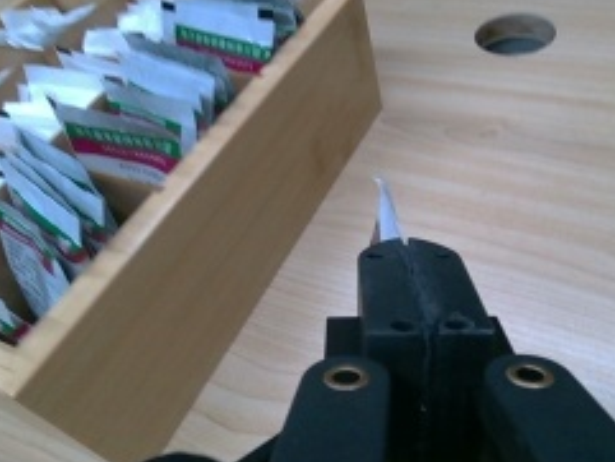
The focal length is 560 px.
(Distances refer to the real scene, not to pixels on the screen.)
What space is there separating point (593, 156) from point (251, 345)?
187 millimetres

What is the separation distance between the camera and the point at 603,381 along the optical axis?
0.19 metres

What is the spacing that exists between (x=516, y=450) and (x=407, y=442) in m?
0.02

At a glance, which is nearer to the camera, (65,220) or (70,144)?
(65,220)

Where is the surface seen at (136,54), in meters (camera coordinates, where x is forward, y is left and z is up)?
(0.249, 0.073, 0.076)

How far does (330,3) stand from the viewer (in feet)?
0.87

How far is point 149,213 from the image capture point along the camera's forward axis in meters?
0.20

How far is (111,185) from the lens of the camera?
0.714 feet

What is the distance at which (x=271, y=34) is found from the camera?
238mm

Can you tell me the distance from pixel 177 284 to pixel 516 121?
0.20 m

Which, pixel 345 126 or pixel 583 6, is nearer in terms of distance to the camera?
pixel 345 126

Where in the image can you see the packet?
(389,213)

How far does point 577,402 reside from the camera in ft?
0.21

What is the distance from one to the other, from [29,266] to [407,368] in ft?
0.59

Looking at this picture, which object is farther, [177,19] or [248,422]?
[177,19]

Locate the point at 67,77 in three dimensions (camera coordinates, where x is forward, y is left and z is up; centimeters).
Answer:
(27.2, 11.1, 7.2)

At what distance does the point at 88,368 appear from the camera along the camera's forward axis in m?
0.18

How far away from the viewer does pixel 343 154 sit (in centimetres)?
29.4
